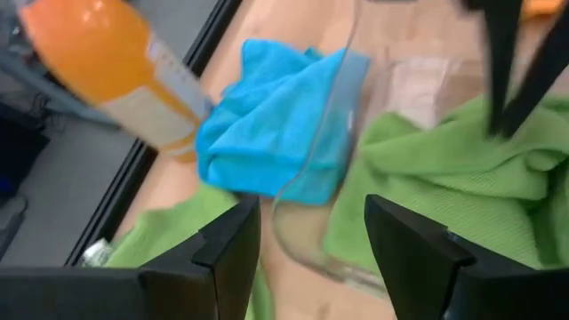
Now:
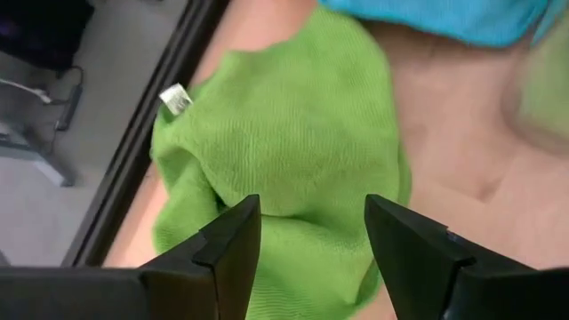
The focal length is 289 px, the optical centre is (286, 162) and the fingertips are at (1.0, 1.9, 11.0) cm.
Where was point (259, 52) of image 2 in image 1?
[169, 208]
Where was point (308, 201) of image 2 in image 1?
out of view
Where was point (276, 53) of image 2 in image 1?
[181, 210]
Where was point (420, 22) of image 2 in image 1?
[268, 192]
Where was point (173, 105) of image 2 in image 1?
[95, 259]
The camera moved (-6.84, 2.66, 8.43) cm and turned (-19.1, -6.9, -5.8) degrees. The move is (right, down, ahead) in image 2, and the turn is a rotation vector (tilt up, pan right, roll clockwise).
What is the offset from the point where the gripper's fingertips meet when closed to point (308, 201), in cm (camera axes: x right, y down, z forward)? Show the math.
Match in image 1: out of view, so can't triangulate
Depth by eye ≈ 17.6 cm
Right of the camera = (x - centre x) · depth / focal length = (308 - 286) · 17.6 / 289 = 1.3 cm
Down from the camera = (y - centre y) · depth / focal length = (201 - 162) · 17.6 / 289 = 2.4 cm
From the fingertips = (right, down, depth) - fingertips = (1.3, 2.4, 17.6) - (1.0, 1.9, 11.0) = (0.3, 0.5, 6.6) cm
Would the fingertips close on that exact spot? no
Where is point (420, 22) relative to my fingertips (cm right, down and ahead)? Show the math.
Match in image 1: (268, 192)
Lens distortion: small
Corrected for the turn = (268, 192) rotated by (19.1, 6.9, 5.8) degrees = (305, 94)
Parallax in x = 305 - 420 = -115 px
Pixels from centre = 305 - 286 = 19 px
Depth = (focal length · move right - pixels from centre · move ahead) / parallax = (289 · (-6.84) - 19 · 8.43) / (-115) = (-1976.76 - 160.17) / (-115) = -2136.93 / (-115) = 18.6 cm
Right of the camera = (x - centre x) · depth / focal length = (420 - 286) · 18.6 / 289 = 8.6 cm
Down from the camera = (y - centre y) · depth / focal length = (22 - 162) · 18.6 / 289 = -9.0 cm
From the fingertips = (right, down, depth) - fingertips = (8.6, -9.0, 18.6) - (1.0, 1.9, 11.0) = (7.6, -10.9, 7.6) cm
Would the fingertips close on that exact spot? no
